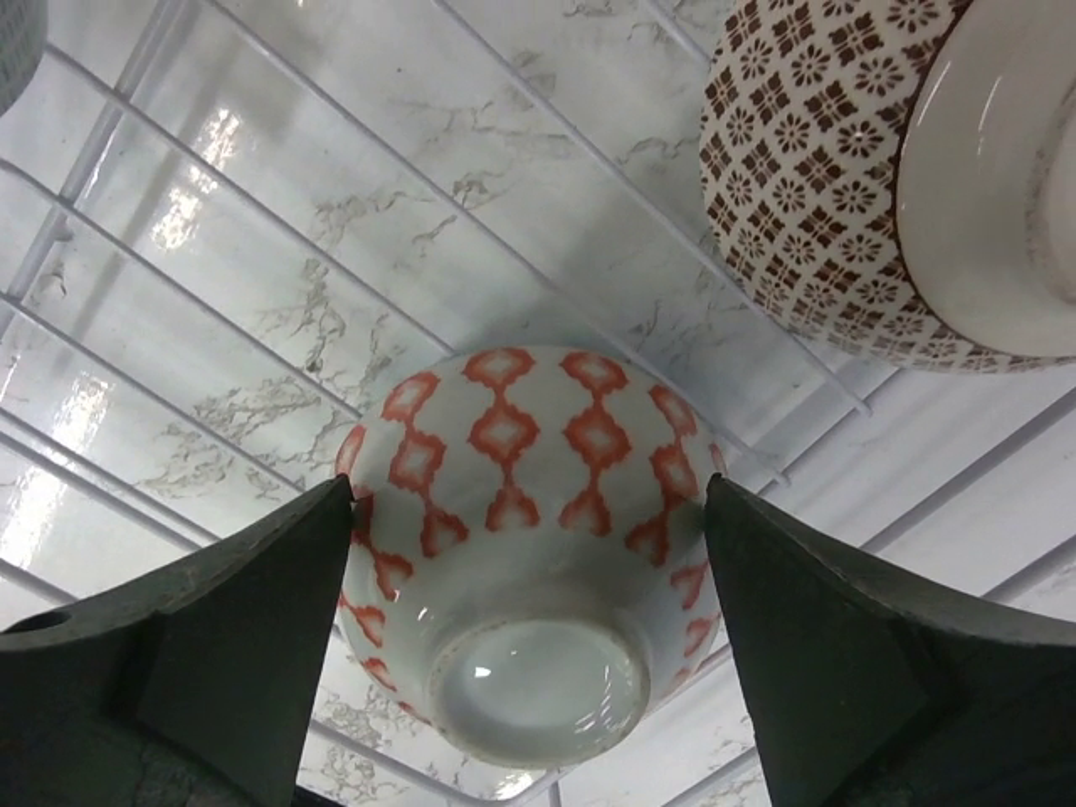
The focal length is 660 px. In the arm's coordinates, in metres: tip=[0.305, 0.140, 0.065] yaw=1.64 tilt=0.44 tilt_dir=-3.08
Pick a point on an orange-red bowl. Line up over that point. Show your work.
Orange-red bowl: at (522, 437)
Going straight down, the gripper lands at: (526, 496)
Gap right in the image ≈ -0.001 m
Gap up in the image ≈ 0.017 m
Image right, in the arm's axes = (cos(yaw), sin(yaw)) = (cos(1.64), sin(1.64)) = (-0.069, 0.998)
Image up, in the arm's axes = (-sin(yaw), cos(yaw)) = (-0.998, -0.069)
Move = gap right · image right + gap up · image up = -0.001 · (-0.069, 0.998) + 0.017 · (-0.998, -0.069) = (-0.017, -0.002) m
New position = tip + move = (0.305, 0.140) + (-0.017, -0.002) = (0.288, 0.138) m
Length of the move = √((-0.017)² + (-0.002)²) = 0.017 m
Lined up already (within 0.02 m)? 0.017 < 0.02, so yes
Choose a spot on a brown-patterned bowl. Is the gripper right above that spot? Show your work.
Brown-patterned bowl: at (826, 168)
Going straight down, the gripper lands at: (526, 496)
Gap right in the image ≈ 0.052 m
Gap up in the image ≈ 0.071 m
Image right, in the arm's axes = (cos(yaw), sin(yaw)) = (cos(1.64), sin(1.64)) = (-0.069, 0.998)
Image up, in the arm's axes = (-sin(yaw), cos(yaw)) = (-0.998, -0.069)
Move = gap right · image right + gap up · image up = 0.052 · (-0.069, 0.998) + 0.071 · (-0.998, -0.069) = (-0.074, 0.047) m
New position = tip + move = (0.305, 0.140) + (-0.074, 0.047) = (0.231, 0.187) m
Length of the move = √((-0.074)² + 0.047²) = 0.088 m
Lined up (within 0.02 m)? 0.088 ≥ 0.02, so no
